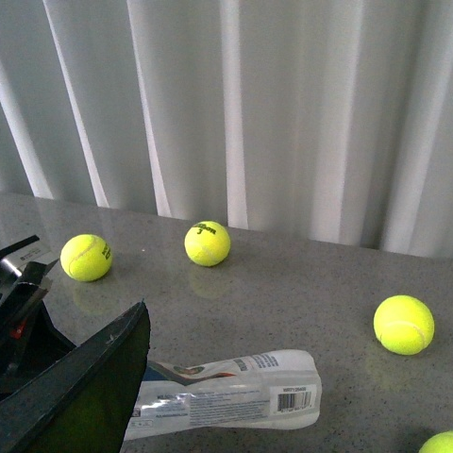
For a straight-on approach to the can near column 405, row 323, shift the end effector 14.4 cm right and 23.0 cm down.
The forward offset of the can near column 405, row 323 from the gripper's fingertips along the gripper's pointing direction is 23.7 cm.
